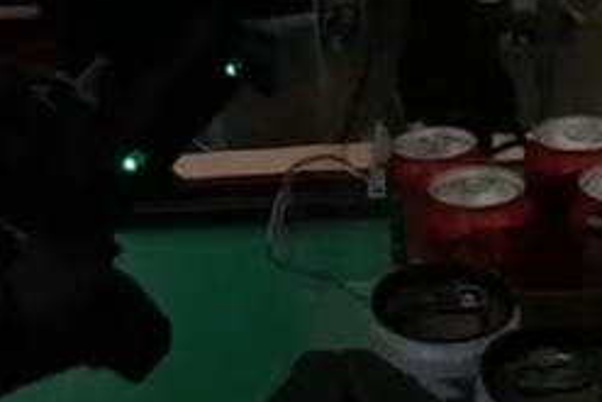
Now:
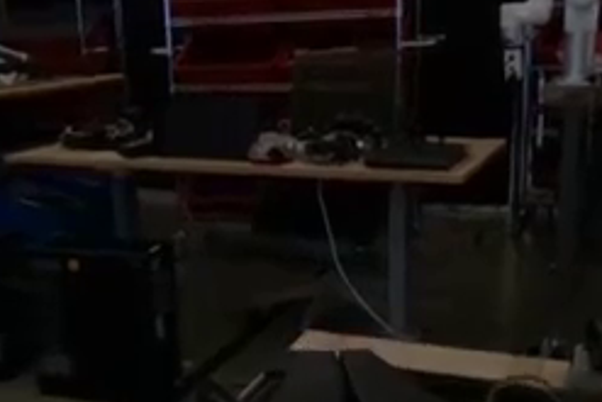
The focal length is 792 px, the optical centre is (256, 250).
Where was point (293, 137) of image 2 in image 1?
out of view
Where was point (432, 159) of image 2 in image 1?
out of view
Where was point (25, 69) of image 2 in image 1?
out of view
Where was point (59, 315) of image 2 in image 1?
out of view
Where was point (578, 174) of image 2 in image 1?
out of view
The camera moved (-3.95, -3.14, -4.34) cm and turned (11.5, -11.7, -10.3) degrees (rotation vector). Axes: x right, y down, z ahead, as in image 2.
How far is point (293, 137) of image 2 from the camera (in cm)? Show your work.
Same point in image 1: out of view, so can't triangulate
Depth by eye ~ 275.6 cm
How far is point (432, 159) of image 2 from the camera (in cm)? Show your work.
Same point in image 1: out of view, so can't triangulate
Depth by eye ~ 252.8 cm
